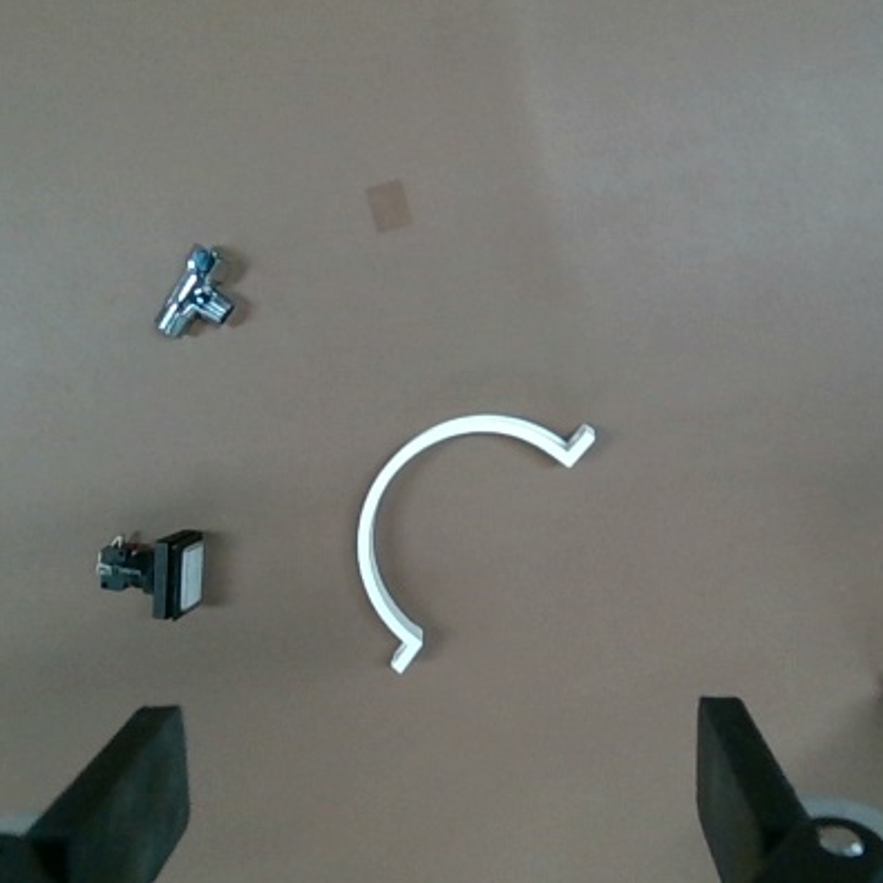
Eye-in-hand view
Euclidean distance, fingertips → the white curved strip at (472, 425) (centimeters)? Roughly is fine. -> 39
